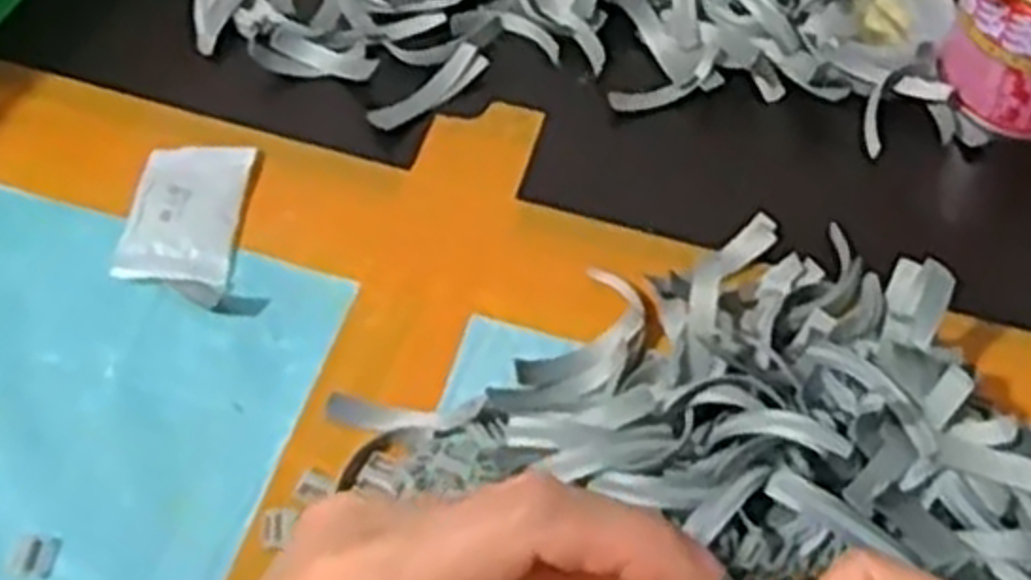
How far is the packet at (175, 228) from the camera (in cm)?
47.7
